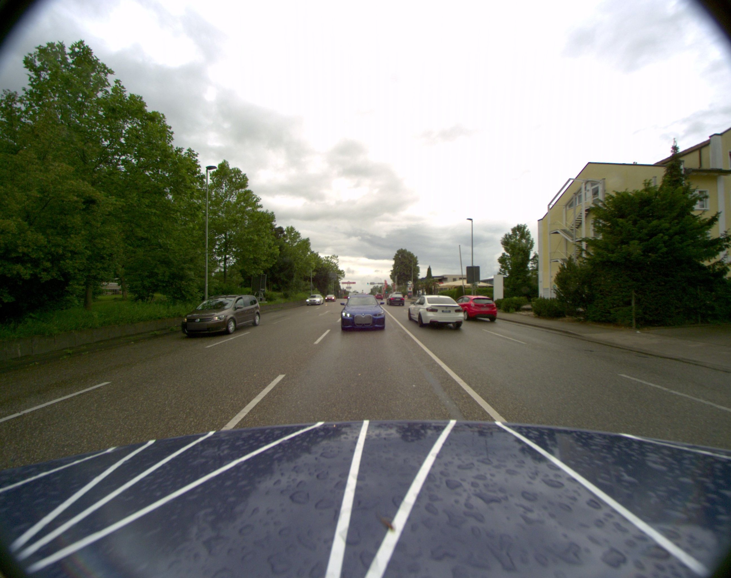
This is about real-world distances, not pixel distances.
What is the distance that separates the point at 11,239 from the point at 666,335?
1944cm

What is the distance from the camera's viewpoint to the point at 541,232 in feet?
108

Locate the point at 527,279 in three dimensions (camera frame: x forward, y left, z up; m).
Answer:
(36.86, -23.09, 1.81)

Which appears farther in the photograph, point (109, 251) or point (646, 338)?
point (646, 338)

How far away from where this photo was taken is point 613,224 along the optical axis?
10.8 metres

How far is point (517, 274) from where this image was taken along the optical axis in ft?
123

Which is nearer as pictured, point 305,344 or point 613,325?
point 305,344

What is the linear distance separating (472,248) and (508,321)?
39.5 feet

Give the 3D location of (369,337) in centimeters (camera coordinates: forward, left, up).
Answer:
(953, -9, -168)

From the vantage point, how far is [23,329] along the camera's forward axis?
7.20 m

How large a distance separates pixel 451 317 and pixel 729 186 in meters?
28.2

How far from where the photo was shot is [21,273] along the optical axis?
6.23 m

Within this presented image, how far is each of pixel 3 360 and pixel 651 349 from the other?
1765 cm

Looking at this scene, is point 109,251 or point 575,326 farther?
point 575,326

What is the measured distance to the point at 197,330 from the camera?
9604 mm

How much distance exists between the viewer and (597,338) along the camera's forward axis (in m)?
9.53

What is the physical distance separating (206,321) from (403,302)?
21430 millimetres

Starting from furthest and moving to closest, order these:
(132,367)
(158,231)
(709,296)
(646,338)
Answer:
(158,231)
(709,296)
(646,338)
(132,367)

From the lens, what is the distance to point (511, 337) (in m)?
9.76

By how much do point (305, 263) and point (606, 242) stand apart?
111 ft

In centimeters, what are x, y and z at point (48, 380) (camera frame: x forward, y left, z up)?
(553, 685, -190)

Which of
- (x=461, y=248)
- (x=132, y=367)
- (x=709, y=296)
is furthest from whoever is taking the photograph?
(x=461, y=248)

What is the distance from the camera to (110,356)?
7.69 m
